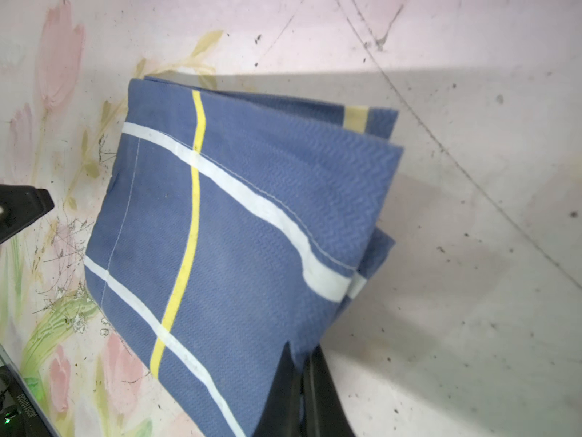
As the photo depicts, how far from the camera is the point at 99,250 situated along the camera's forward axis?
211 mm

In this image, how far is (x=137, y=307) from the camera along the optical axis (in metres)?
0.178

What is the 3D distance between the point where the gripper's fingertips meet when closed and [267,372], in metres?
0.036

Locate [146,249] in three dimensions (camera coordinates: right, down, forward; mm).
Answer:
(-100, 20, 172)

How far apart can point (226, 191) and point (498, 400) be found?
14.2 cm

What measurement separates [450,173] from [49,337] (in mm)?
410

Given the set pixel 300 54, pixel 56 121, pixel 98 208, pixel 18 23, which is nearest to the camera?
pixel 300 54

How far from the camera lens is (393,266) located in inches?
4.25

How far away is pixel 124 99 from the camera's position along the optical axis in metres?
0.208

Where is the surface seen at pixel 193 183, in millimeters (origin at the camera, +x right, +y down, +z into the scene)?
(-58, -19, 146)

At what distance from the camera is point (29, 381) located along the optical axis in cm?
31.3

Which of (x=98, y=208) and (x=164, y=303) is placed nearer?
(x=164, y=303)

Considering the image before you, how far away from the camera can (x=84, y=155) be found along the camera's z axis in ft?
0.803

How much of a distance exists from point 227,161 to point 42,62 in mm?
338

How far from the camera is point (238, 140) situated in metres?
0.127

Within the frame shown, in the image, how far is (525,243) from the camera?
0.281 ft

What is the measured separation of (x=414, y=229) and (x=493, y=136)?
4.3 centimetres

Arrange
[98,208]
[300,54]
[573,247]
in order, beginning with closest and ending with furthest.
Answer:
1. [573,247]
2. [300,54]
3. [98,208]

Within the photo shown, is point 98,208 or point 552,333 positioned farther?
point 98,208

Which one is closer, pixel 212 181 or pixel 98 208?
pixel 212 181

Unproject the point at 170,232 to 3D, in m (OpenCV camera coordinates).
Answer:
(-0.077, 0.008, 0.159)

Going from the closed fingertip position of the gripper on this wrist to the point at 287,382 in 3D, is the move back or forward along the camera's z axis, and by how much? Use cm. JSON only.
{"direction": "back", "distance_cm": 2.3}

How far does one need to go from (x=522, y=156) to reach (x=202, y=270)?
15.4 centimetres

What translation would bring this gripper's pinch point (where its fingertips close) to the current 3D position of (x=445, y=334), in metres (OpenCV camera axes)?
(0.059, -0.005, 0.003)

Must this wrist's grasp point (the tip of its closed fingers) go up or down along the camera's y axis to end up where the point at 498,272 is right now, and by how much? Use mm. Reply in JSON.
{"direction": "up", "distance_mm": 30}

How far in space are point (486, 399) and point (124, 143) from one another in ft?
0.859

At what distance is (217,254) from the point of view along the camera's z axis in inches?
5.31
